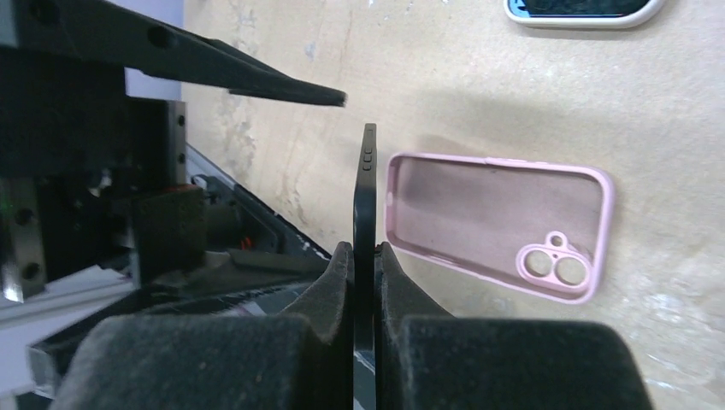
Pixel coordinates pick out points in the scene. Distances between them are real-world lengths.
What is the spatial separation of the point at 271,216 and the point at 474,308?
10.30 inches

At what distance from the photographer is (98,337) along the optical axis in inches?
1.32

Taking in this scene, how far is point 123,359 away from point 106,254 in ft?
0.547

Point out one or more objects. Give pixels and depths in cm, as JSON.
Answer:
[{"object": "black phone", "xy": [366, 196], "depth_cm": 12.6}, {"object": "empty pink phone case", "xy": [500, 222], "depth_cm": 23.6}]

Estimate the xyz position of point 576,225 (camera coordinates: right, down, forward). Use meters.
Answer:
(0.114, 0.008, 0.204)

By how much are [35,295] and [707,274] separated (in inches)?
10.89

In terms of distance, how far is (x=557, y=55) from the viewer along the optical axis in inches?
7.88

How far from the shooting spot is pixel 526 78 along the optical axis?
0.699 feet

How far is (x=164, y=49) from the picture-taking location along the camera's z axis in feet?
0.436

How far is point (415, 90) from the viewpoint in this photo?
269 mm

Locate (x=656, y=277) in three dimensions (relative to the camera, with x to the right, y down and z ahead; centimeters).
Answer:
(14.1, 3.3, 18.1)

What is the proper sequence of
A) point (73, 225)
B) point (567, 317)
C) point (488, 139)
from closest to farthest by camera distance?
point (73, 225) < point (567, 317) < point (488, 139)

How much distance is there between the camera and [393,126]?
0.288 meters

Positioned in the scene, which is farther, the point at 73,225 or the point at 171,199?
the point at 171,199

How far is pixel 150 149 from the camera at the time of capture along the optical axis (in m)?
0.188

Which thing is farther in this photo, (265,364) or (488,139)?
(488,139)

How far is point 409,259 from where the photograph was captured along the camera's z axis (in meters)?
0.295

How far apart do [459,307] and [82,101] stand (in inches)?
9.49
